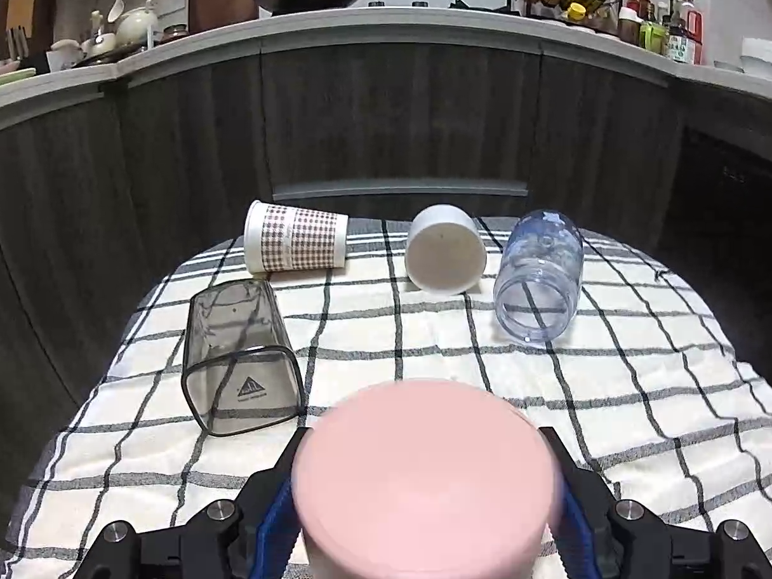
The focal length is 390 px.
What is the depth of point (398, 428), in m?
0.084
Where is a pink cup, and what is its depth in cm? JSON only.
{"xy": [427, 489], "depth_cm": 7.2}
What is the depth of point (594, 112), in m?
0.741
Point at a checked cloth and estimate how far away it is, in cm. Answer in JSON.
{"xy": [645, 392], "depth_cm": 24.6}
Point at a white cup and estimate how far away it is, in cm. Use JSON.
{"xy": [445, 251], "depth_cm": 31.6}
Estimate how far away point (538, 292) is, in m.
0.266
